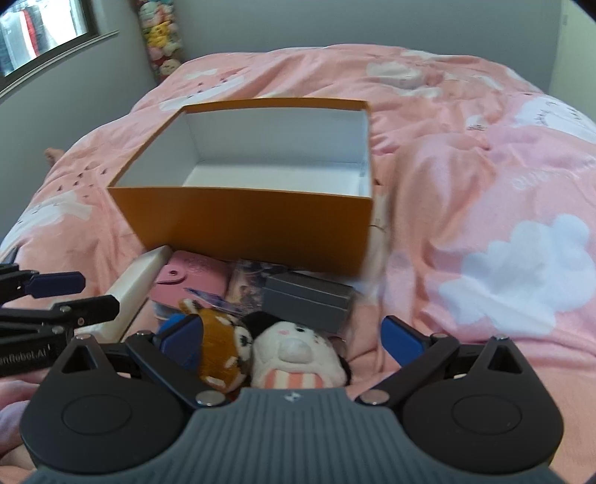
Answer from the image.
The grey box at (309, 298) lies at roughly 9.3 in from the camera.
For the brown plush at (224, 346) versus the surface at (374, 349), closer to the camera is the brown plush at (224, 346).
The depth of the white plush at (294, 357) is 7.9 in.
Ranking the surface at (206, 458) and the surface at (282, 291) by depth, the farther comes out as the surface at (282, 291).
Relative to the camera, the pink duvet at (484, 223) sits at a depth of 8.8 in.
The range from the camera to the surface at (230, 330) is 7.9 in.
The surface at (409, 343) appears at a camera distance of 3.9 in.
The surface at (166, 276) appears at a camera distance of 11.3 in.
